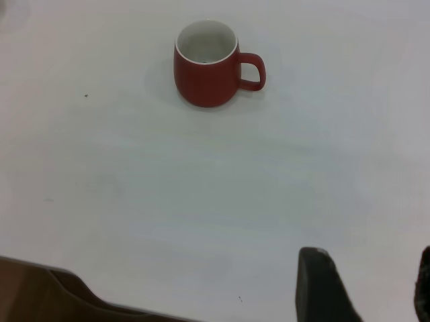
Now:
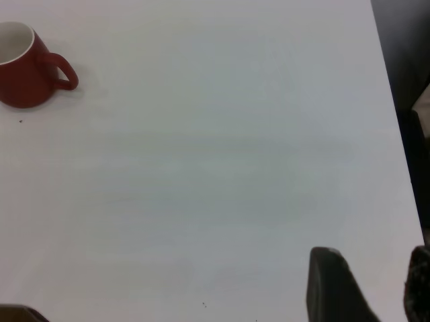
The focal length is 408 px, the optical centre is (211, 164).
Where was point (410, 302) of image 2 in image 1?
on the gripper
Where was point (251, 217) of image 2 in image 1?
[297, 220]
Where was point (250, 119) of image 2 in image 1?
[309, 122]
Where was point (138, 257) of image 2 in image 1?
[180, 242]
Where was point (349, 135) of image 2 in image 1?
[409, 152]
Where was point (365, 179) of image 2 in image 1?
[421, 199]
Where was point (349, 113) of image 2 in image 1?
[412, 129]
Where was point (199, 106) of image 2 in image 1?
[258, 103]
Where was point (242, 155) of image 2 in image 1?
[296, 158]
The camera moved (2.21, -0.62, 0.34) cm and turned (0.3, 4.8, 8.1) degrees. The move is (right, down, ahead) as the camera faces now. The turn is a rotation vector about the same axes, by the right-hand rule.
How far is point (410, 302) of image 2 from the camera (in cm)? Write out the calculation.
Same point in image 1: it moves with the camera, so can't triangulate
Estimated depth ≈ 12.4 cm
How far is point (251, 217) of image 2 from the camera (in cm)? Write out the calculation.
Same point in image 1: (297, 220)
Lens distortion: small
With the camera's turn undone = (297, 220) rotated by (-0.3, -4.8, -8.1) degrees = (269, 211)
Shift in x = 269 - 251 = 18 px
Pixels from centre = 269 - 211 = 58 px
Depth = (focal length × move right - pixels from centre × move ahead) / shift = (408 × 2.21 - 58 × 0.34) / 18 = (901.68 - 19.72) / 18 = 881.96 / 18 = 49.0 cm
